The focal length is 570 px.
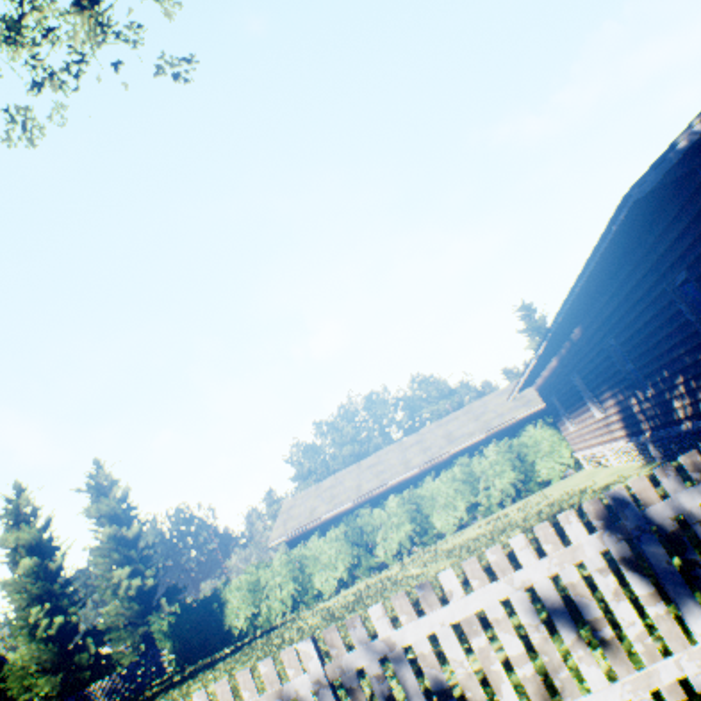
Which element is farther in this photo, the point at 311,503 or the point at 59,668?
the point at 311,503

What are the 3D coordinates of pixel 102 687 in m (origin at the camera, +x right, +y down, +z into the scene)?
(-10.31, 13.77, 24.08)

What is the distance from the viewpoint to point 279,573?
2945 cm

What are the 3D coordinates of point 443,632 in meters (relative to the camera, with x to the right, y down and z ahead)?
(0.63, 1.96, 4.27)

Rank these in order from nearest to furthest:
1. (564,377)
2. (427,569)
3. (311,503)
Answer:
(427,569)
(564,377)
(311,503)

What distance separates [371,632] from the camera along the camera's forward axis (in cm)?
1275

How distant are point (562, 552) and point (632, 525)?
0.49m

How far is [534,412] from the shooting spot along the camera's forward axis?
106ft

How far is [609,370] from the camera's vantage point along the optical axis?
16.7 metres

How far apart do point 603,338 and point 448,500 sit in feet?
49.1

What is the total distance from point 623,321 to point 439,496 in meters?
17.0

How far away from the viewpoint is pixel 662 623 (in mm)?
4059

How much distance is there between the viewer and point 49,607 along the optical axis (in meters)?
25.2

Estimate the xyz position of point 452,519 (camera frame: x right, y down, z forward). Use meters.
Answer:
(4.72, 7.95, 28.53)

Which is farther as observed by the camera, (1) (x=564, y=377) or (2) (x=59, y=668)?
(2) (x=59, y=668)

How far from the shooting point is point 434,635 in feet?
33.4

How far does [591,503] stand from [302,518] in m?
30.4

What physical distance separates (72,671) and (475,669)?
2411 centimetres

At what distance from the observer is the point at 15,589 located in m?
25.6

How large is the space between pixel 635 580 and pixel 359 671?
707cm

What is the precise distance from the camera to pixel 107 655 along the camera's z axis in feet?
86.3

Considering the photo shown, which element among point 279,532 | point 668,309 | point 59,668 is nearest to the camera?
point 668,309

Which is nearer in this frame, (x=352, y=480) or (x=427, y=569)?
(x=427, y=569)
